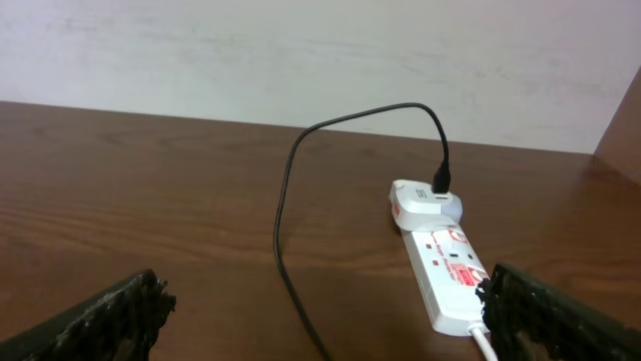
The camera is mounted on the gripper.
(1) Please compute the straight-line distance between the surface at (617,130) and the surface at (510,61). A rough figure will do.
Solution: 26 centimetres.
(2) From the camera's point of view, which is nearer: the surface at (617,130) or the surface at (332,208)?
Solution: The surface at (332,208).
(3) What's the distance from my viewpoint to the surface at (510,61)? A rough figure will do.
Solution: 56 centimetres.
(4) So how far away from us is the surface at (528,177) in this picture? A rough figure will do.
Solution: 53 centimetres.
